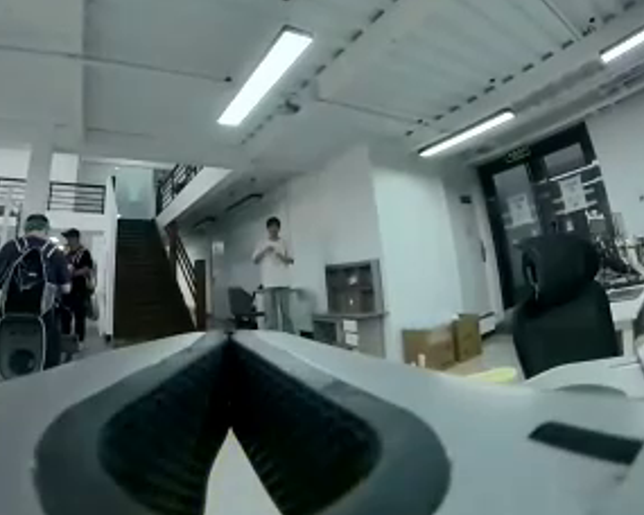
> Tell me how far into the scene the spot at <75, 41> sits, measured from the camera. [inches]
57.5 inches
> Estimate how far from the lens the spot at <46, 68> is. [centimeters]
178.6 centimeters
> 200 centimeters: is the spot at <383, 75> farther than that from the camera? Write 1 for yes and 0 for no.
1
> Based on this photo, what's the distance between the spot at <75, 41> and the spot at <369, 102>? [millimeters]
2837 millimeters
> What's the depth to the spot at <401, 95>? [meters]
3.325 meters
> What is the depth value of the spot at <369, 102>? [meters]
3.389 meters
